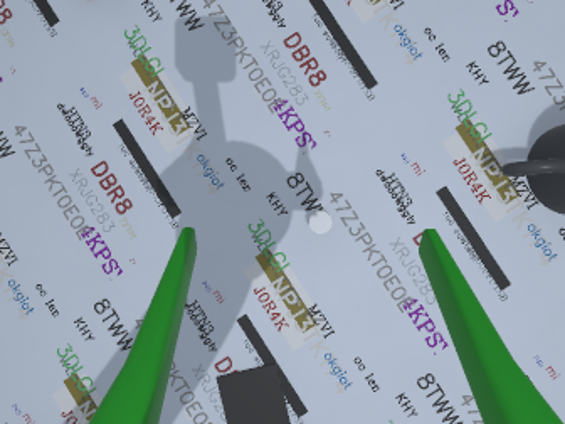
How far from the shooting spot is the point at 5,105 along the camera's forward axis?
40.9 cm

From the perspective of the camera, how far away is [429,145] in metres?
0.382

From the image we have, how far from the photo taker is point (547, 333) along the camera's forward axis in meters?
0.379

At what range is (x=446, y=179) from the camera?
38.2 centimetres

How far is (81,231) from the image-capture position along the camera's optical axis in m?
0.407

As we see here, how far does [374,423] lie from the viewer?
0.392 metres

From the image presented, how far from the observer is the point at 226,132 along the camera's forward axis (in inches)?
15.54

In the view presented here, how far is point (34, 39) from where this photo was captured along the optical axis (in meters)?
0.405

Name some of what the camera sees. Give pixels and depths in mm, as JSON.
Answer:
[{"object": "cap", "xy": [320, 221], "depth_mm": 368}, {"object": "tile", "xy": [253, 401], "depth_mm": 396}]

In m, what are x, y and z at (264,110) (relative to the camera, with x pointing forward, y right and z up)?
(0.392, -0.015, 0.093)
